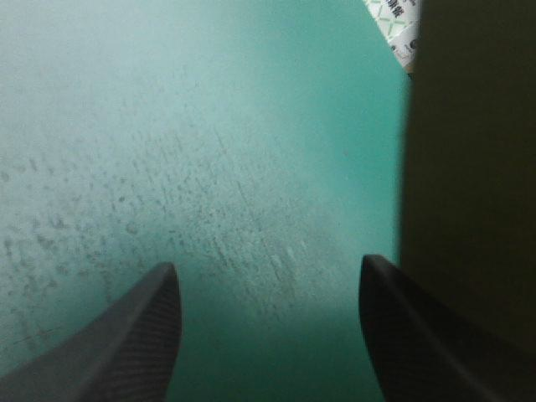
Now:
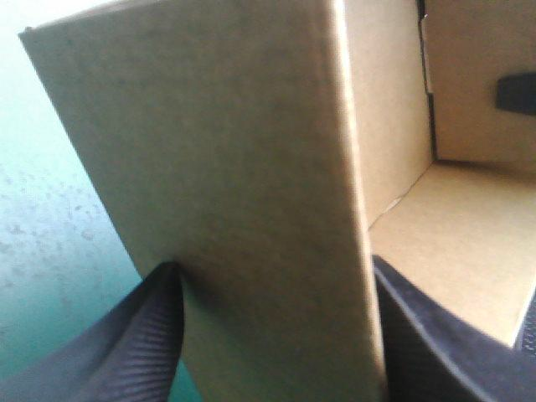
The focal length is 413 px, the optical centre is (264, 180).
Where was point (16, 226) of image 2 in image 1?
[60, 219]
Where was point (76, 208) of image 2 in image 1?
[120, 199]
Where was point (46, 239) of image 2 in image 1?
[91, 232]
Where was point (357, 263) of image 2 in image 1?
moved
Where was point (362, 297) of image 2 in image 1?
moved
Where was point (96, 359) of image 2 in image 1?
on the gripper
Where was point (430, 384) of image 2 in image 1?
on the gripper
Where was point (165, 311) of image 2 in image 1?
on the gripper
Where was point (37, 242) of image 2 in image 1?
[82, 235]
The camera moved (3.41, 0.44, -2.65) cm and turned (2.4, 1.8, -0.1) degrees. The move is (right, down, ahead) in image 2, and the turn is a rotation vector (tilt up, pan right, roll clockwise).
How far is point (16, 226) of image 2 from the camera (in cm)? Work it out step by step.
In image 1: (60, 219)
Lens distortion: small
With the camera's turn undone = (60, 219) rotated by (-2.4, -1.8, 0.1) degrees = (42, 237)
Shift in x = 42 - 16 = 26 px
Pixels from centre = 42 - 264 = -222 px
Depth = (focal length * move right - pixels from centre * move ahead) / shift = (413 * 3.41 - (-222) * (-2.65)) / 26 = (1408.33 - 588.3) / 26 = 820.03 / 26 = 31.5 cm
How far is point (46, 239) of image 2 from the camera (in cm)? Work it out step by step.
In image 1: (91, 232)
Lens distortion: small
With the camera's turn undone = (91, 232) rotated by (-2.4, -1.8, 0.1) degrees = (74, 250)
Shift in x = 74 - 46 = 28 px
Pixels from centre = 74 - 264 = -190 px
Depth = (focal length * move right - pixels from centre * move ahead) / shift = (413 * 3.41 - (-190) * (-2.65)) / 28 = (1408.33 - 503.5) / 28 = 904.83 / 28 = 32.3 cm
